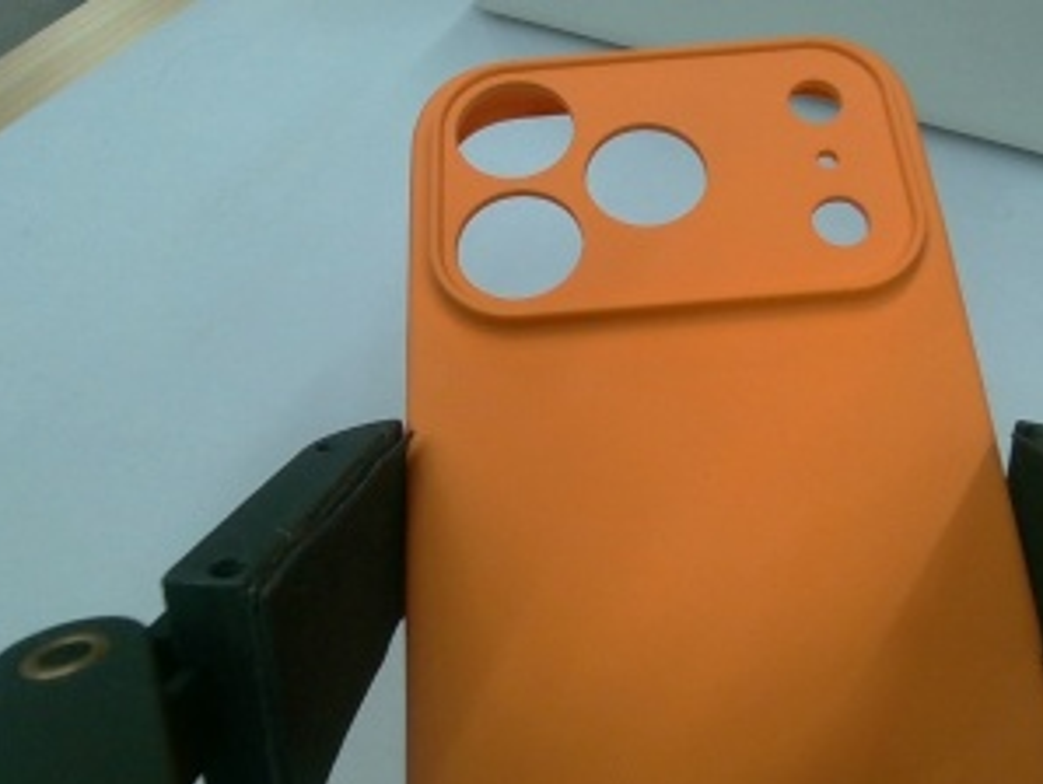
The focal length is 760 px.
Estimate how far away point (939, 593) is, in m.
0.081
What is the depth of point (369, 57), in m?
0.310
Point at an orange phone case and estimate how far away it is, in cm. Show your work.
Position in the image: (722, 635)
Edge pixels: (414, 439), (992, 439)
Size in the image = 992 - 414 = 578 px
Actual size: about 6.6 cm
Distance from the camera = focal length * actual size / size in the image = 760 * 6.6 / 578 = 8.7 cm
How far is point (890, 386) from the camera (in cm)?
8.8
